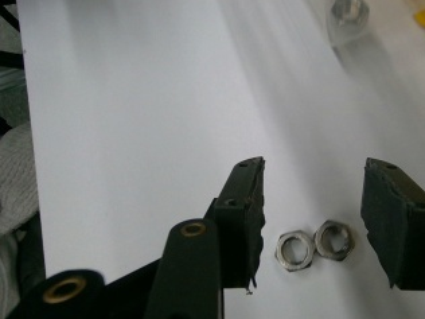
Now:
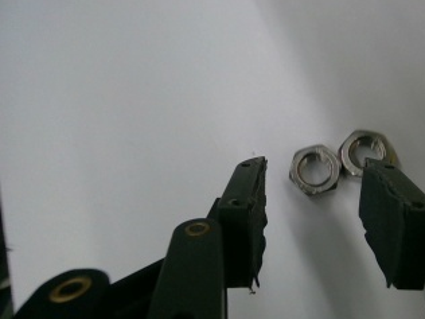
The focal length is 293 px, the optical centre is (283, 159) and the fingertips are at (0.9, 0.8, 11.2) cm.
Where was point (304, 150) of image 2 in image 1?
[287, 234]
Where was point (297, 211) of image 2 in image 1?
[281, 283]
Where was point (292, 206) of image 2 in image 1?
[278, 280]
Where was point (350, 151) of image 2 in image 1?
[322, 237]
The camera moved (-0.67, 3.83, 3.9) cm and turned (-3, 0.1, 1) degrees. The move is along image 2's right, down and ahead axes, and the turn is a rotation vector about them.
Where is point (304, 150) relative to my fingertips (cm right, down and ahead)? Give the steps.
In image 1: (287, 234)
Lens distortion: small
Without the rotation = (287, 234) rotated by (3, -0.1, -1) degrees = (288, 218)
Disparity in y = 218 − 150 = 68 px
Pixels from centre = 218 − 159 = 59 px
Depth = (focal length × move down − pixels from centre × move ahead) / disparity = (293 × 3.83 − 59 × 3.9) / 68 = (1122.19 − 230.1) / 68 = 892.09 / 68 = 13.1 cm
Right of the camera = (x − centre x) × depth / focal length = (304 − 283) × 13.1 / 293 = 0.9 cm
Down from the camera = (y − centre y) × depth / focal length = (150 − 159) × 13.1 / 293 = -0.4 cm
Offset = (right, down, depth) − fingertips = (0.9, -0.4, 13.1) − (0.9, 0.8, 11.2) = (0.0, -1.2, 1.9) cm
Would closing now pinch that exact spot? no
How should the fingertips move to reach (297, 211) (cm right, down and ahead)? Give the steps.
In image 1: (281, 283)
Lens distortion: small
Without the rotation = (281, 283) rotated by (3, -0.1, -1) degrees = (283, 265)
Disparity in y = 265 − 211 = 54 px
Pixels from centre = 265 − 159 = 106 px
Depth = (focal length × move down − pixels from centre × move ahead) / disparity = (293 × 3.83 − 106 × 3.9) / 54 = (1122.19 − 413.4) / 54 = 708.79 / 54 = 13.1 cm
Right of the camera = (x − centre x) × depth / focal length = (297 − 283) × 13.1 / 293 = 0.6 cm
Down from the camera = (y − centre y) × depth / focal length = (211 − 159) × 13.1 / 293 = 2.3 cm
Offset = (right, down, depth) − fingertips = (0.6, 2.3, 13.1) − (0.9, 0.8, 11.2) = (-0.3, 1.5, 1.9) cm
Would closing now pinch that exact spot? no
